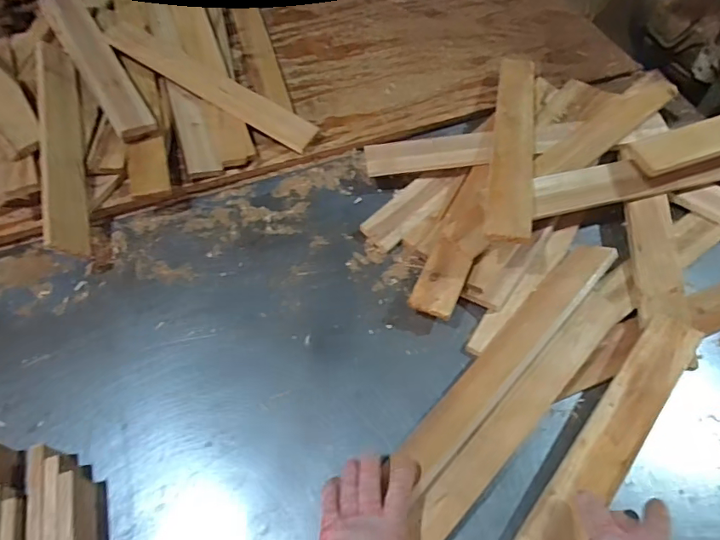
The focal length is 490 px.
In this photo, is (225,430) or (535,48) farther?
(535,48)

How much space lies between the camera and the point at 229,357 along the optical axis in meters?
0.665

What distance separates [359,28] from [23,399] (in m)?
0.896

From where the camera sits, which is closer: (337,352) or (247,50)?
(337,352)

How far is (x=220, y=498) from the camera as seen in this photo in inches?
22.62

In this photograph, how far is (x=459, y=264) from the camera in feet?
2.269

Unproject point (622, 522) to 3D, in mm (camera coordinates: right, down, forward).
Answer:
(284, 273, 531)

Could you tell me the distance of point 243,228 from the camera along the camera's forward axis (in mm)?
770

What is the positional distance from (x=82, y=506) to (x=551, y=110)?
35.60 inches

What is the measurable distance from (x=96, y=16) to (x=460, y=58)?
2.272 feet

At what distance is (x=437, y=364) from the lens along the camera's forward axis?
2.163 feet

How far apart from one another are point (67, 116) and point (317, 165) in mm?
402

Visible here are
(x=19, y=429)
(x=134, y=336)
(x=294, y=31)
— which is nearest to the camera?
(x=19, y=429)

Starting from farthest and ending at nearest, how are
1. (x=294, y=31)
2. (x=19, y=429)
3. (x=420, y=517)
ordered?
1. (x=294, y=31)
2. (x=19, y=429)
3. (x=420, y=517)

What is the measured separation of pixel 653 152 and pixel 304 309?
53.1 cm

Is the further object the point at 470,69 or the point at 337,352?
the point at 470,69

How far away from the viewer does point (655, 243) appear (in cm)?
69.9

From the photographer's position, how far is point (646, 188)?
713 millimetres

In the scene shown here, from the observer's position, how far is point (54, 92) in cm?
77.9

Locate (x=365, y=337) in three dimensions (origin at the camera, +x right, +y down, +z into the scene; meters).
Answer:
(0.008, 0.094, 0.685)

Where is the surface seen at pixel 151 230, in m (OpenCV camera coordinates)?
(-0.324, -0.061, 0.761)

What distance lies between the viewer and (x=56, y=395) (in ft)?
2.076

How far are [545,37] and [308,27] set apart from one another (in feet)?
1.611
